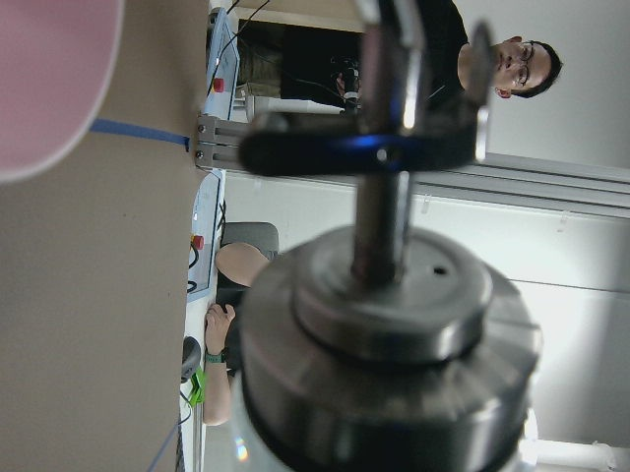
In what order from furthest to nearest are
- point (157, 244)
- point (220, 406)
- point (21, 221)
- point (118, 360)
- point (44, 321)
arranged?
point (220, 406), point (157, 244), point (118, 360), point (44, 321), point (21, 221)

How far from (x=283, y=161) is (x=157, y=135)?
0.39 metres

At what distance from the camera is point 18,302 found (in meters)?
0.27

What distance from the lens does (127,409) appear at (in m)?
0.46

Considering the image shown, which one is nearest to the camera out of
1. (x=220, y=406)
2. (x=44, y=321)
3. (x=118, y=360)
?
(x=44, y=321)

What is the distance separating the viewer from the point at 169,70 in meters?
0.47

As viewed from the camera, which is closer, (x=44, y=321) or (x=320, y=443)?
(x=320, y=443)

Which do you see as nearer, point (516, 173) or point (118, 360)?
point (118, 360)

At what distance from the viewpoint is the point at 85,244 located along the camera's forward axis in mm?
336

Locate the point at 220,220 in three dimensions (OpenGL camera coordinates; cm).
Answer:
(-25.9, 3.7, -122.3)

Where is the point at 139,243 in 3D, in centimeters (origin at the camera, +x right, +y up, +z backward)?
(-17.1, -0.9, -44.0)

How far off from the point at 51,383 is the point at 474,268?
301mm

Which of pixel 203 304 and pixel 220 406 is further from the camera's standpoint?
pixel 220 406

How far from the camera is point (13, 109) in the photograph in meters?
0.09

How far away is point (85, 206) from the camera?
0.33 m

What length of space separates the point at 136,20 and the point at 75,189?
160mm

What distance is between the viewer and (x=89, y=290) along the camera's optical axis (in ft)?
1.15

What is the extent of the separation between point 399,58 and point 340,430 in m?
0.09

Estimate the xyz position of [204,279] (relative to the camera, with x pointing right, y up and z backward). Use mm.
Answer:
(-255, -103, -1038)

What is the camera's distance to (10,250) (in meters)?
0.25

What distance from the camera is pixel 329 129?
0.12 metres

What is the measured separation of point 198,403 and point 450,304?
1.20 m

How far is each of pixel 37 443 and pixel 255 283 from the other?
251 millimetres
